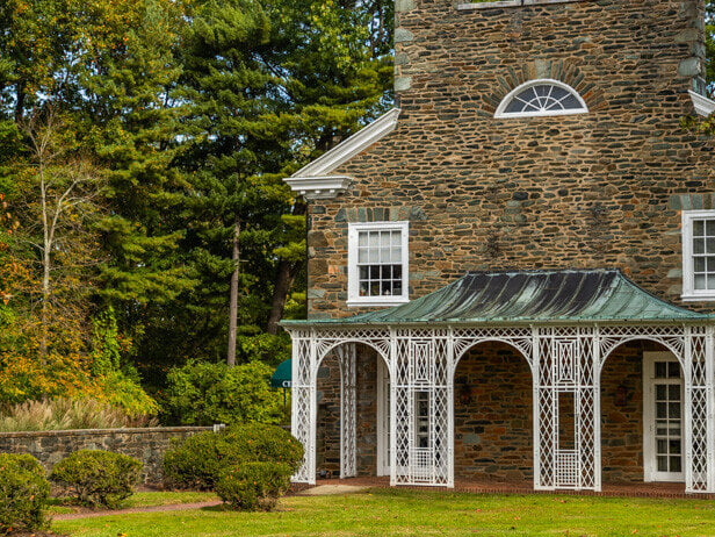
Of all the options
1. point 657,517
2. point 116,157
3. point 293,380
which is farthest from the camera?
point 116,157

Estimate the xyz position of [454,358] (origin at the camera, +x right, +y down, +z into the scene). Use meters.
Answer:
(1.56, 1.44, 22.38)

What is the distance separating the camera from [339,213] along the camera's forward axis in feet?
83.1

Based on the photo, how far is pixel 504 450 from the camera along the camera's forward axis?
24306 millimetres

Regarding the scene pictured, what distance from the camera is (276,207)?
39573mm

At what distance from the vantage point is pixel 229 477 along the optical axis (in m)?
18.5

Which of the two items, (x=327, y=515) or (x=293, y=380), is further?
(x=293, y=380)

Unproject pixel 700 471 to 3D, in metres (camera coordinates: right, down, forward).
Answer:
(5.53, 3.26, 22.55)

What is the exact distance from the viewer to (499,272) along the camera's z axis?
2425cm

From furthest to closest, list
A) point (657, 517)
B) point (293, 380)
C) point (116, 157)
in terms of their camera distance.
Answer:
point (116, 157)
point (293, 380)
point (657, 517)

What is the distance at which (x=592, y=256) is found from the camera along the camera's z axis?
23.8 meters

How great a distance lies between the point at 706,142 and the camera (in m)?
23.2

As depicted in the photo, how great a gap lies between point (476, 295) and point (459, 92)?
3779mm

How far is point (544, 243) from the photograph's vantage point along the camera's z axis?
2412 cm

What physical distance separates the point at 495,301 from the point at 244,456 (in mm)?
5540

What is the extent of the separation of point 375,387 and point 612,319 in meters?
5.75

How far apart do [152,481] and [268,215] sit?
16204 mm

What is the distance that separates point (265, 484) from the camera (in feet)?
60.6

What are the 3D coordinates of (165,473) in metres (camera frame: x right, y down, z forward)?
(-3.05, 3.26, 22.08)

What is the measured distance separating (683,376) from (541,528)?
23.0 ft

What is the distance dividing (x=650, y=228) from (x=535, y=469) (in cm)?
459

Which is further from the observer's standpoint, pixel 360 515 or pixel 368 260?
pixel 368 260

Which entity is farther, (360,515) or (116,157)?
(116,157)
